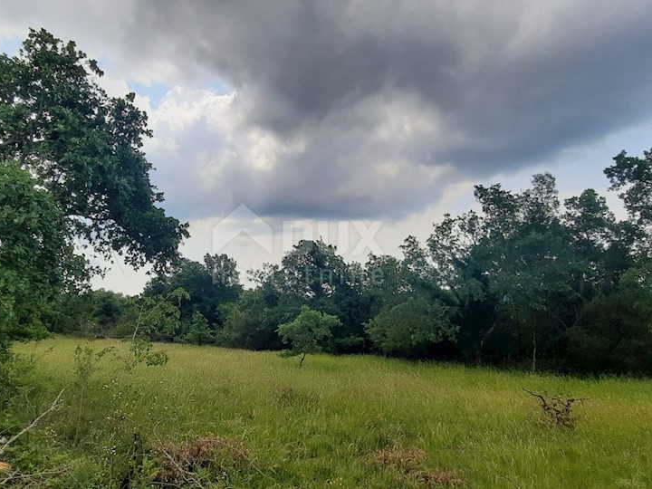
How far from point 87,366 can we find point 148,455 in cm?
221

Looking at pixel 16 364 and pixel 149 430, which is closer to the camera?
pixel 149 430

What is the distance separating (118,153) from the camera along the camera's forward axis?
8.66m

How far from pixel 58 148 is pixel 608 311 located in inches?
779

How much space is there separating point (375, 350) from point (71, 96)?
23762mm

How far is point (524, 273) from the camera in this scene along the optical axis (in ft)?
59.7

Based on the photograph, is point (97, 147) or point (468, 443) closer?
point (468, 443)

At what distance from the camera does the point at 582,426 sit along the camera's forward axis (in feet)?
22.8

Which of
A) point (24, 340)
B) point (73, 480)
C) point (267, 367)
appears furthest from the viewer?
point (267, 367)

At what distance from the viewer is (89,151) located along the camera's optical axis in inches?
299

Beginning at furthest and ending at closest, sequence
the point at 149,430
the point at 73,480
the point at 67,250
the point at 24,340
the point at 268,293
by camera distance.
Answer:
the point at 268,293
the point at 24,340
the point at 67,250
the point at 149,430
the point at 73,480

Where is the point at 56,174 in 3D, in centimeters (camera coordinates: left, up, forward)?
(528, 136, 797)

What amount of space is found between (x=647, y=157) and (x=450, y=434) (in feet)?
52.2

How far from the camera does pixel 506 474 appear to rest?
4.97 metres

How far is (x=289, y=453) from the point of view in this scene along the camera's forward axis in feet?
18.1

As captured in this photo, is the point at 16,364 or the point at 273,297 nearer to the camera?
the point at 16,364

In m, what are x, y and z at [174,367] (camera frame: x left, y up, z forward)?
(5.14, -4.12, 13.97)

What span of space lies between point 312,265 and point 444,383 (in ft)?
69.8

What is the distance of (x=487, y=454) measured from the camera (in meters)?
5.64

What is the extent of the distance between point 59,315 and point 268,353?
60.8ft

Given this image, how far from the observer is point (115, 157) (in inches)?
321

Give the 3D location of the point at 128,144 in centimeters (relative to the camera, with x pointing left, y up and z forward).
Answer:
(431, 216, 895)

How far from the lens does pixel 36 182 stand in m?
6.45
